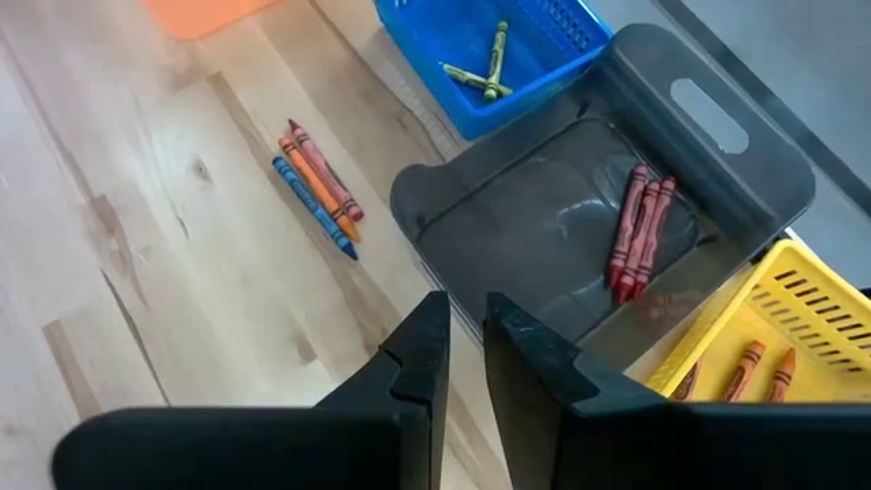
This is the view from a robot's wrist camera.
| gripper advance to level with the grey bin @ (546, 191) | 204 millimeters |
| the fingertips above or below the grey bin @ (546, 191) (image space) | below |
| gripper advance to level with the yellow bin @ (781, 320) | 143 millimeters |
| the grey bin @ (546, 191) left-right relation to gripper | right |
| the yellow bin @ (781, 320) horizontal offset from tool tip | 207 millimeters to the right |
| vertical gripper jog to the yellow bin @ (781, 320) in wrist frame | 87 millimeters down |
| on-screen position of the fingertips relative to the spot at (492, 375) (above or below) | above |
